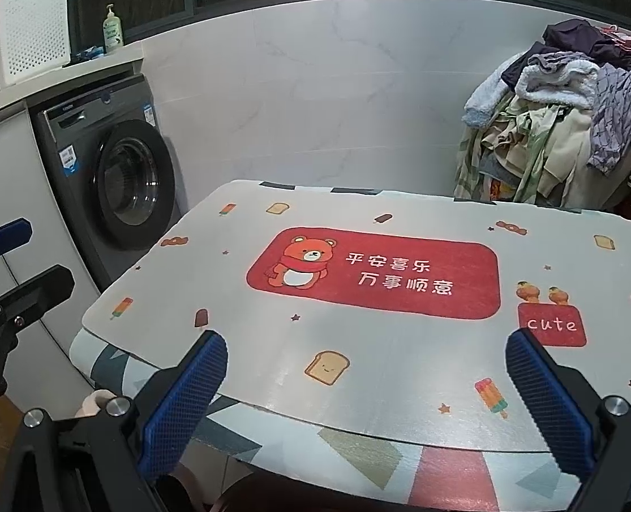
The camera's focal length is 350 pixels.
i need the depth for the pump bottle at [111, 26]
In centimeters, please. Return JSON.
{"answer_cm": 110.4}
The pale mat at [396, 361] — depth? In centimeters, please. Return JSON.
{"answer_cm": 37.9}
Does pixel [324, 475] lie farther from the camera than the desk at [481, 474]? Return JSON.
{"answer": true}
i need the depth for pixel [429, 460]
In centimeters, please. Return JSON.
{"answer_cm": 27.7}
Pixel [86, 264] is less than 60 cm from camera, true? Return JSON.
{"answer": false}
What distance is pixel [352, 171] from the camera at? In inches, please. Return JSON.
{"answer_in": 54.2}
